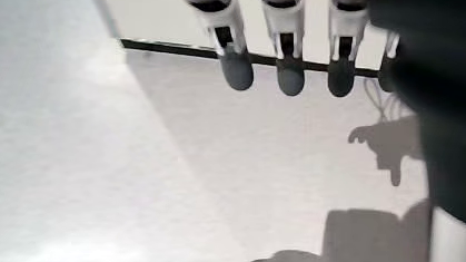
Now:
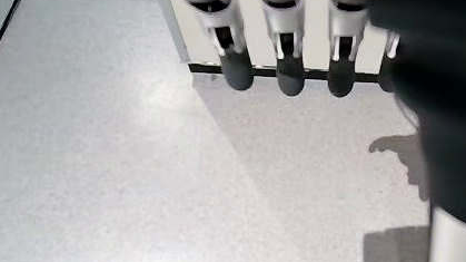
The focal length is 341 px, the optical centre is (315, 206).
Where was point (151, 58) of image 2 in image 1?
[81, 31]
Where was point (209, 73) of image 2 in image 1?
[142, 50]
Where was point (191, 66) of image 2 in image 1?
[124, 42]
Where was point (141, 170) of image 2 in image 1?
[67, 146]
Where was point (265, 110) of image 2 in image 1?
[201, 92]
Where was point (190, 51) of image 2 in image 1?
[121, 26]
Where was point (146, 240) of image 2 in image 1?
[71, 218]
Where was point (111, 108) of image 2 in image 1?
[36, 81]
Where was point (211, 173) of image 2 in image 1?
[143, 152]
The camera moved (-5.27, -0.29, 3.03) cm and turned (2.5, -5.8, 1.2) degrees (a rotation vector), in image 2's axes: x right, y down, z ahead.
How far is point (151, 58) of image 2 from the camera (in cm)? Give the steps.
Same point in image 1: (81, 31)
Lens distortion: too large to triangulate
Depth by eye ≈ 59.9 cm
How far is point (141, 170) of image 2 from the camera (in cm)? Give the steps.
Same point in image 1: (67, 146)
Lens distortion: too large to triangulate
Depth by eye ≈ 53.4 cm
